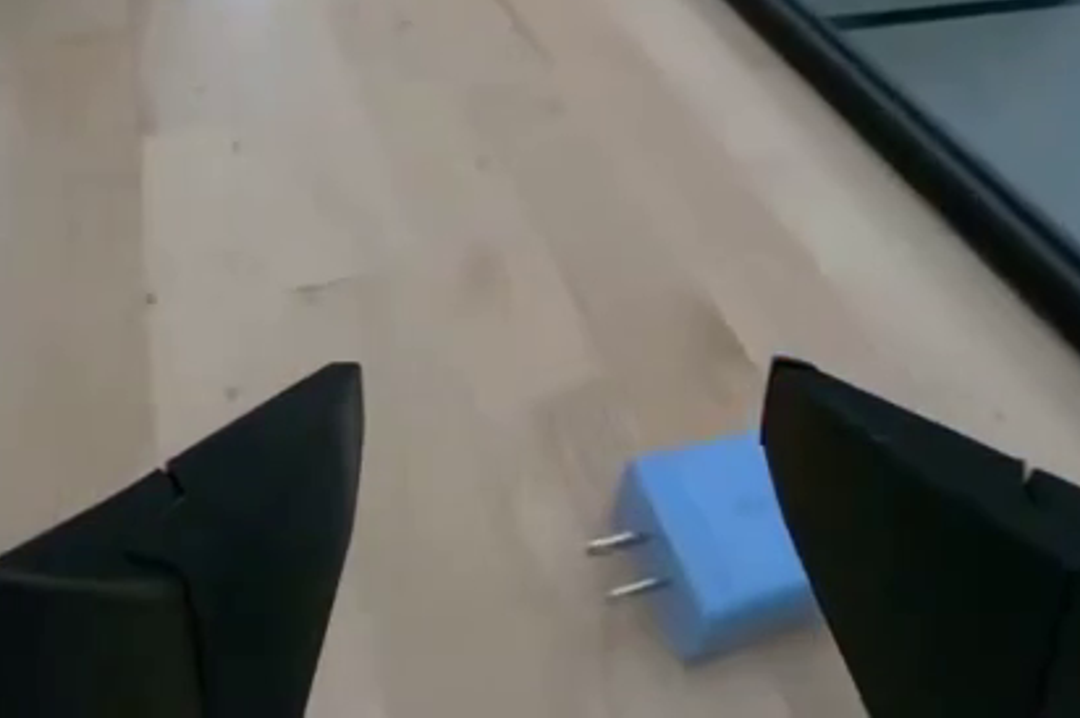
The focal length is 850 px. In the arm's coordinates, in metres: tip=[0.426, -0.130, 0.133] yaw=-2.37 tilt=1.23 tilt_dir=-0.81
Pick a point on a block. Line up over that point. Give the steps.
Block: at (716, 543)
Where the gripper would land: below the image
Error right in the image: about 0.052 m
Error up in the image: about 0.039 m
Image right, in the arm's axes = (cos(yaw), sin(yaw)) = (cos(-2.37), sin(-2.37)) = (-0.717, -0.697)
Image up, in the arm's axes = (-sin(yaw), cos(yaw)) = (0.697, -0.717)
Move = error right * image right + error up * image up = 0.052 * (-0.717, -0.697) + 0.039 * (0.697, -0.717) = (-0.010, -0.064) m
Target = tip + move = (0.426, -0.130) + (-0.010, -0.064) = (0.416, -0.194) m
Length of the move = sqrt((-0.010)^2 + (-0.064)^2) = 0.065 m
Lined up to begin with (within 0.02 m)? 0.065 >= 0.02, so no
